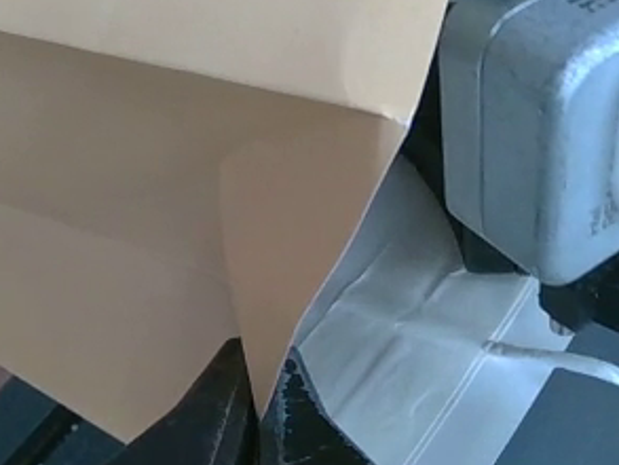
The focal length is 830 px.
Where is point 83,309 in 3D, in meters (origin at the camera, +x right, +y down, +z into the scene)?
(-0.042, 0.014, 0.152)

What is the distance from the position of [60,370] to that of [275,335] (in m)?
0.068

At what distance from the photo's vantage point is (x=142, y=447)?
9.3 cm

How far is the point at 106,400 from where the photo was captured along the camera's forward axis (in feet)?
0.528

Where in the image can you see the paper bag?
(41, 15)

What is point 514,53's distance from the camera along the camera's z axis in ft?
0.349

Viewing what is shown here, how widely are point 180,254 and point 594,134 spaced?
0.064 m

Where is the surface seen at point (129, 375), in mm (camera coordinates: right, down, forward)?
(-33, 26, 154)

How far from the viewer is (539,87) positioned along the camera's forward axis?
10.4 centimetres

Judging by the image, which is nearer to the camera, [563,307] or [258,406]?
[258,406]

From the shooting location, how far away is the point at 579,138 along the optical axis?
0.350 feet

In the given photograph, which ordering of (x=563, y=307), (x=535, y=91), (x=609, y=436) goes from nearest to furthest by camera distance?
1. (x=535, y=91)
2. (x=563, y=307)
3. (x=609, y=436)

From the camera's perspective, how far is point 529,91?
0.347 ft

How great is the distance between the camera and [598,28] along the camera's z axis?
102 millimetres

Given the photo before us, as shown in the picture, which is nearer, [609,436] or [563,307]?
[563,307]

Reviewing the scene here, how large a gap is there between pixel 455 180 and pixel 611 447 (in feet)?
2.023

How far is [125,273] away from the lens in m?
0.140

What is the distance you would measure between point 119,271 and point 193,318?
1.6cm
